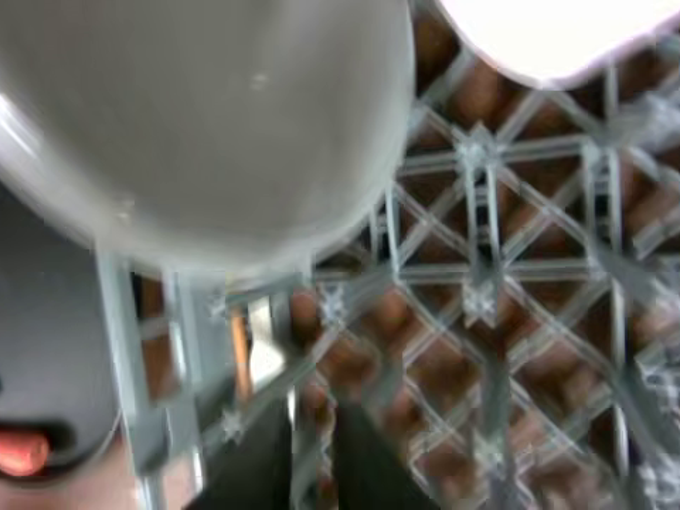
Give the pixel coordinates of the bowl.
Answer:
(189,115)

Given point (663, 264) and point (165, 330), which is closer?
point (663, 264)

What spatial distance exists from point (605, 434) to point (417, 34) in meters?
0.217

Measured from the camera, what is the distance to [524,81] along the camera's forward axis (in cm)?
21.3

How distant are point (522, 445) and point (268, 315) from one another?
15.3 centimetres

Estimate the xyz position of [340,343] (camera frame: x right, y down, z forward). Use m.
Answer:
(0.000, 0.053, 0.278)

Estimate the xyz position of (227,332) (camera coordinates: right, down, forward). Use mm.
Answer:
(-68, 46, 272)

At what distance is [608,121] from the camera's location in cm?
20.3

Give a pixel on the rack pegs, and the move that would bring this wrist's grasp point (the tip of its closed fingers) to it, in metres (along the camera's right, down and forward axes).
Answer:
(316,454), offset (-0.008, 0.080, 0.170)

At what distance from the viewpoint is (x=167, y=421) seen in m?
0.229

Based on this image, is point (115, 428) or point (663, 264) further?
point (115, 428)

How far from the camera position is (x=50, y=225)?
0.353 meters

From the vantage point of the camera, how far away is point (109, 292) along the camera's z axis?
0.205 meters

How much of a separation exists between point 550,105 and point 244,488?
21.1 cm

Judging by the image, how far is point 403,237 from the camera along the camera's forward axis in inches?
9.59

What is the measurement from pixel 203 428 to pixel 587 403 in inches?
7.89

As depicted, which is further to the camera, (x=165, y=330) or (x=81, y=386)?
(x=81, y=386)

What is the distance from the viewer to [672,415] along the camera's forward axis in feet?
0.696

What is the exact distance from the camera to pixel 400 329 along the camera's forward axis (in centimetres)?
26.3
